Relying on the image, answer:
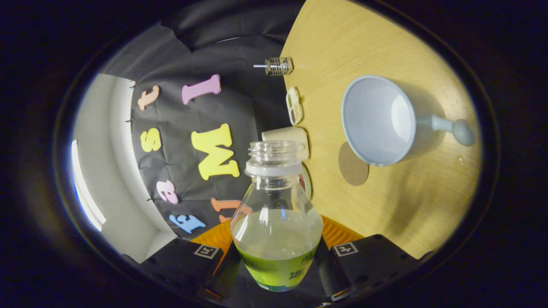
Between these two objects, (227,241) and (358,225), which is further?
(358,225)

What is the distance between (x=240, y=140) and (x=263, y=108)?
24.0 centimetres

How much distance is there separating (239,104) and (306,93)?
413 mm

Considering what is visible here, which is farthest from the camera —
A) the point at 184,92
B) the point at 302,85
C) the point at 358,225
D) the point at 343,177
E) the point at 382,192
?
the point at 184,92

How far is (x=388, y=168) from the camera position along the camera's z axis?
17.8 centimetres

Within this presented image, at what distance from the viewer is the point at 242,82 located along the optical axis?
66.1cm

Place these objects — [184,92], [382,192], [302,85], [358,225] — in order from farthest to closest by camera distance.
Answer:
[184,92] > [302,85] > [358,225] > [382,192]

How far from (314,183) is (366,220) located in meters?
0.329

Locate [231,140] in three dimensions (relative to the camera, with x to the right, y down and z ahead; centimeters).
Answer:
(-26.0, -10.2, 74.4)

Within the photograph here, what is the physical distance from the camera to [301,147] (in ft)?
1.573

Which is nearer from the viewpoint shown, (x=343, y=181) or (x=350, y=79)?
(x=350, y=79)

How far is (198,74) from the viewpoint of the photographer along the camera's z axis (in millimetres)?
623

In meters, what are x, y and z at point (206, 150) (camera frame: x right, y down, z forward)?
(-0.428, -0.043, 0.750)

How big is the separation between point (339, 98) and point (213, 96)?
69.9 centimetres

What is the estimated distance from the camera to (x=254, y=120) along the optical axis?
720mm

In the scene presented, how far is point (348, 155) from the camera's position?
30.3 centimetres

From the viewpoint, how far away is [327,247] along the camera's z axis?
73mm

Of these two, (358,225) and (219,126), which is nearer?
(358,225)

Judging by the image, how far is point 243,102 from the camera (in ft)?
2.272

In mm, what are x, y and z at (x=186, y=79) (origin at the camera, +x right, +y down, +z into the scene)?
(-616, -601, 624)

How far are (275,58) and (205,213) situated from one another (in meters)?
1.159

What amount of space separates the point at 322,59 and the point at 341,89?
0.436ft

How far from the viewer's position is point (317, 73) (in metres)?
0.328
